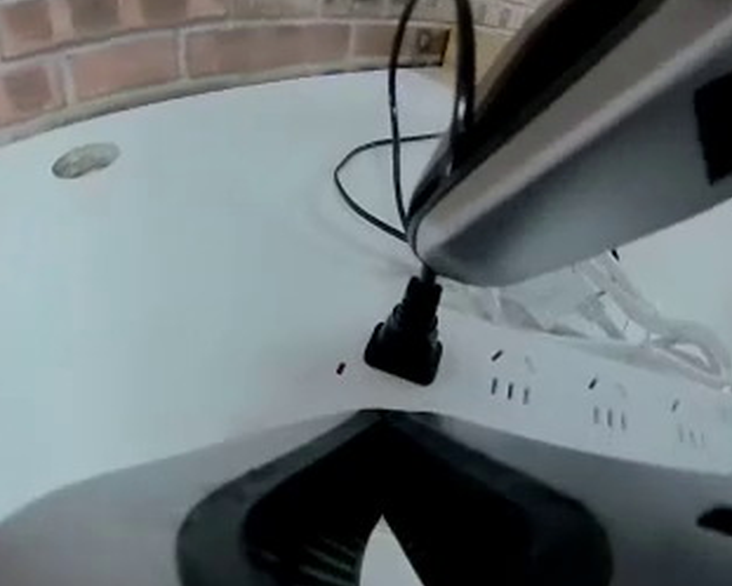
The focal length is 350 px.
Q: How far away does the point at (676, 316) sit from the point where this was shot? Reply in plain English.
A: Close to 8 inches.
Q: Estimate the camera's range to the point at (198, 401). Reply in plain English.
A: Roughly 6 inches from the viewpoint.
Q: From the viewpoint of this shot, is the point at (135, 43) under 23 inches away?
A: yes
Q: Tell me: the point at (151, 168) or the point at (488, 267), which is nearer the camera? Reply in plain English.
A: The nearer one is the point at (488, 267).
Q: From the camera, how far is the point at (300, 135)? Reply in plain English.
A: Approximately 12 inches.
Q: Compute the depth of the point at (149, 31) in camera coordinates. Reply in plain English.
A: The depth is 10 inches.
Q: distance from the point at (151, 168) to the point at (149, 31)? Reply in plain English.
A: I'd say 7 inches.
